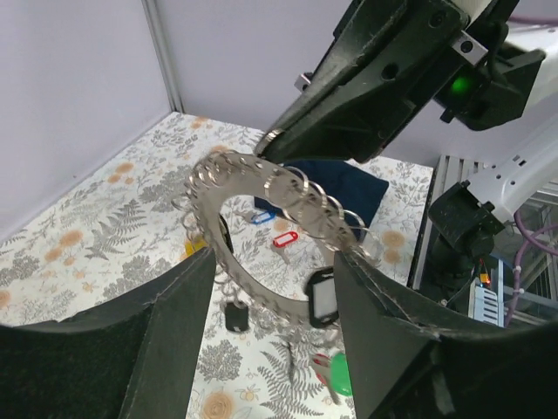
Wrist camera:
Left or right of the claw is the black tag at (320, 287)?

right

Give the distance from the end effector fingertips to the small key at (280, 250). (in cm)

44.3

